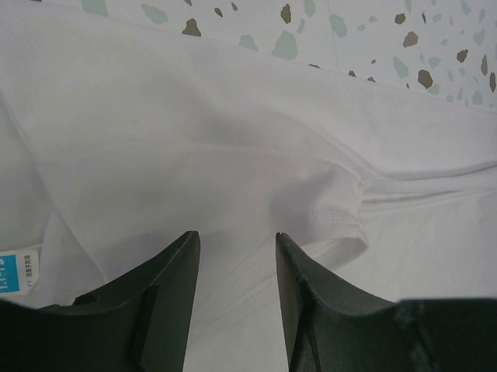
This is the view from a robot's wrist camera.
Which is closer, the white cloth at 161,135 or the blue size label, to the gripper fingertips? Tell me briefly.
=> the white cloth
